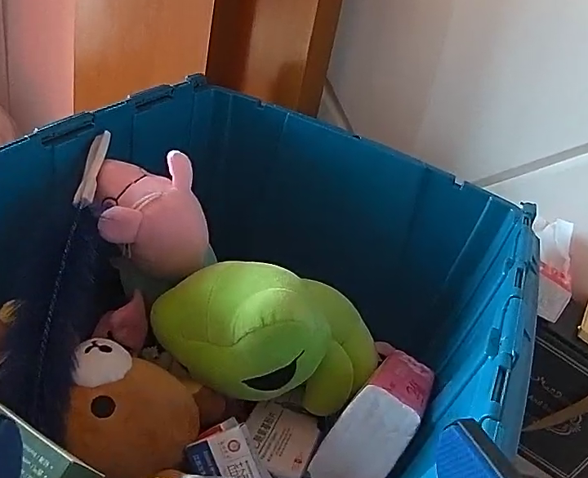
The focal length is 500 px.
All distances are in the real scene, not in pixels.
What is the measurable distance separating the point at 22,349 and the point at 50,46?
1.051 meters

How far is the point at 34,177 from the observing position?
0.368m

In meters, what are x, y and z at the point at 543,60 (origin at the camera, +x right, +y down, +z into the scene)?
(0.305, -0.216, 0.524)

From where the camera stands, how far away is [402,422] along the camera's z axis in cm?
31.4

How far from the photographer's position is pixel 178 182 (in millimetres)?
396

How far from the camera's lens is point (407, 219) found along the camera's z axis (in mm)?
525

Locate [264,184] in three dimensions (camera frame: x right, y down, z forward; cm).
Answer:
(-3.4, -6.4, 58.6)

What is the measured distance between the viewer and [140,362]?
1.035ft

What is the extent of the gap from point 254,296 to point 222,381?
0.067 m

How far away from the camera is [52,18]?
3.381ft

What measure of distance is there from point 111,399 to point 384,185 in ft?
1.168

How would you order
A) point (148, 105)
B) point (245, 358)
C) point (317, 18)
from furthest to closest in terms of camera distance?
point (317, 18)
point (148, 105)
point (245, 358)

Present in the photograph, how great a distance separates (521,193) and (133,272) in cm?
48.1

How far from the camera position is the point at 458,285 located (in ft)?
1.707

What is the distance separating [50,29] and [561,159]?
1.123m

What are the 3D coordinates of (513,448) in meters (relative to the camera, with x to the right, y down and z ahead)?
(0.119, 0.106, 0.229)

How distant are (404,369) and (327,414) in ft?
0.248

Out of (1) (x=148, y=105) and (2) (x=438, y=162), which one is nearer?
(1) (x=148, y=105)

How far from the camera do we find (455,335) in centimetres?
43.5

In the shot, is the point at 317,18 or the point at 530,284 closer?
the point at 530,284

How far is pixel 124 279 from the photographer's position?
1.377ft

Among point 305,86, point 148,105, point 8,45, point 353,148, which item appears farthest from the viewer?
point 8,45
